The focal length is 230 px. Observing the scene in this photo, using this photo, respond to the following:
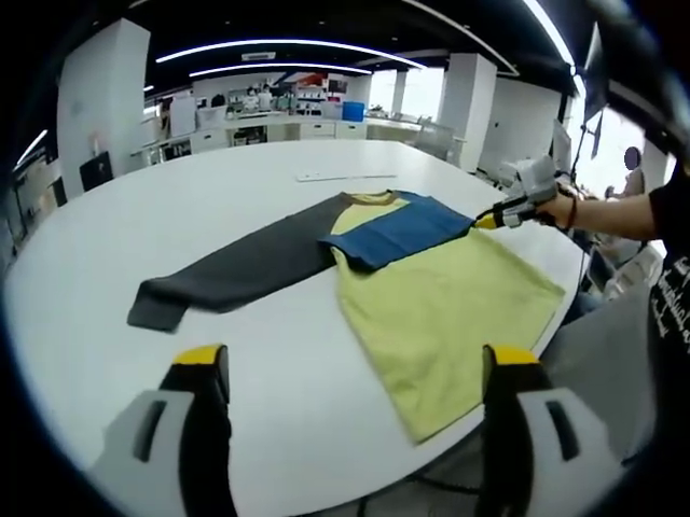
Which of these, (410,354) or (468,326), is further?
(468,326)

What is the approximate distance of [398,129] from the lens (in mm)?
2705

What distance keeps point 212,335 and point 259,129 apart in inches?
184.53

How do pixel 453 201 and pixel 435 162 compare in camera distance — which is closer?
pixel 453 201

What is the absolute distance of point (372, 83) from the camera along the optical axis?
17.167 feet

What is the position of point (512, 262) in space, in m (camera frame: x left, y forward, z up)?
(-0.297, 0.349, -0.015)

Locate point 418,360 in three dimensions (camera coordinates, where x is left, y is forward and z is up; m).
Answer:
(-0.064, 0.198, -0.104)

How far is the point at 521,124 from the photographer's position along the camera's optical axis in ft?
9.88

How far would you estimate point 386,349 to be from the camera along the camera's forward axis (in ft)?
0.68

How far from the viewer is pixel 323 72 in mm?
4646

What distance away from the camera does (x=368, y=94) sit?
5233 mm

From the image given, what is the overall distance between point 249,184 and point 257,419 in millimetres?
523

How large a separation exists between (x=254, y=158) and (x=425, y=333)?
784 mm

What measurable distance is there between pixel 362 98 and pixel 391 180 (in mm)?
6278

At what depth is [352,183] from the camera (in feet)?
1.83

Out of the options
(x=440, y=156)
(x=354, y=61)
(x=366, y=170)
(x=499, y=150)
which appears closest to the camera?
(x=366, y=170)

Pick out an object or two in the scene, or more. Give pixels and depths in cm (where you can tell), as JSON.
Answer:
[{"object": "brown collar", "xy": [364, 198], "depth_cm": 46.5}, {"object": "white table", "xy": [140, 215]}, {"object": "yellow shirt", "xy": [443, 296], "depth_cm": 27.2}, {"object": "thin pale strip", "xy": [340, 175], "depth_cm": 60.1}, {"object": "blue sleeve", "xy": [394, 227], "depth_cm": 38.1}]

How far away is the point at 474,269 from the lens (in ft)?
1.05
